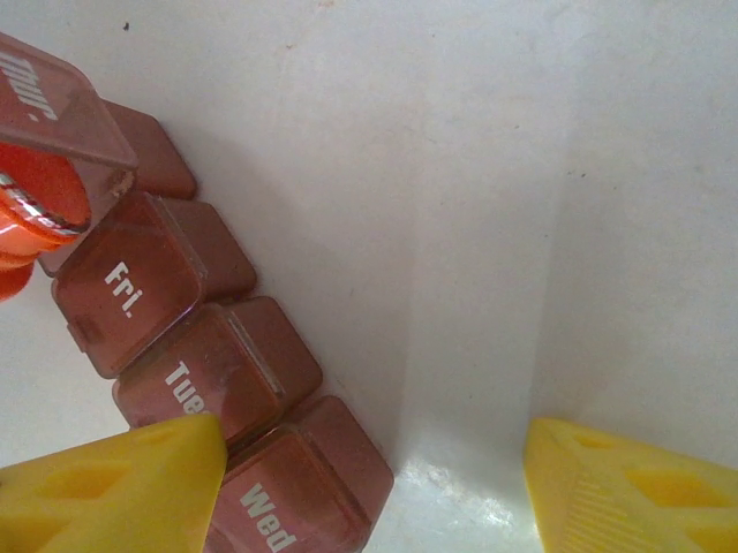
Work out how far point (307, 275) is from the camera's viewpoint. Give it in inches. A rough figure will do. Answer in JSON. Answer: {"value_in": 4}
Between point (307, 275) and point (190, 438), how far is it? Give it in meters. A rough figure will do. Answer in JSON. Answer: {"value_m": 0.04}
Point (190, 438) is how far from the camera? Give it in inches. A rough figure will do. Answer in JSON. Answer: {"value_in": 3}
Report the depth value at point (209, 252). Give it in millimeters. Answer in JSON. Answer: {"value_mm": 101}
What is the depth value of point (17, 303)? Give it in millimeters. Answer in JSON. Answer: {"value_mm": 146}
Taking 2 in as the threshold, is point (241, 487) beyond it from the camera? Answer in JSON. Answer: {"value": true}
